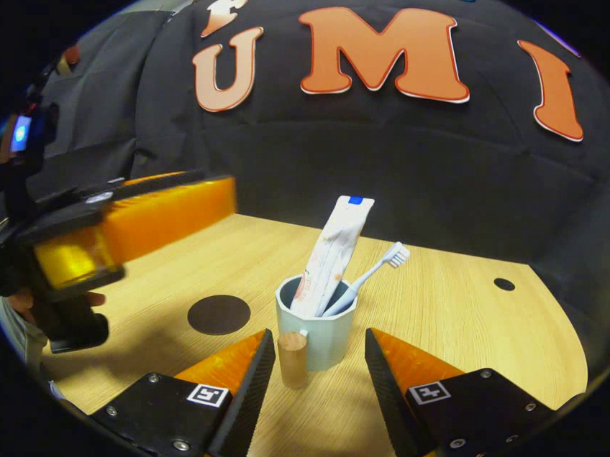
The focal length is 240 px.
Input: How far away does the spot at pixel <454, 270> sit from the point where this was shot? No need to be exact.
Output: 362 millimetres
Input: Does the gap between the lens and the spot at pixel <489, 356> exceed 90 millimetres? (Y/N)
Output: Y
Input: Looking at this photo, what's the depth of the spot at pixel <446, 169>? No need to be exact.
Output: 386 millimetres
